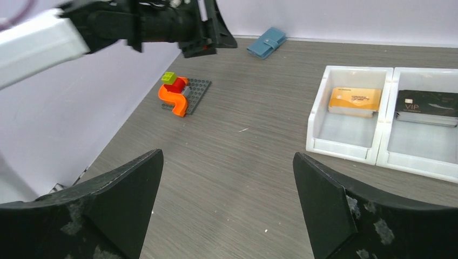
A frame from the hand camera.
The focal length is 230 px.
Which way should the gripper drift, right or left, to steer clear of the white tray at pixel (344, 136)?
left

To spot the white tray at pixel (344, 136) near the beginning of an edge-to-edge sweep of the photo, should the sweep begin at the right or left edge?
right

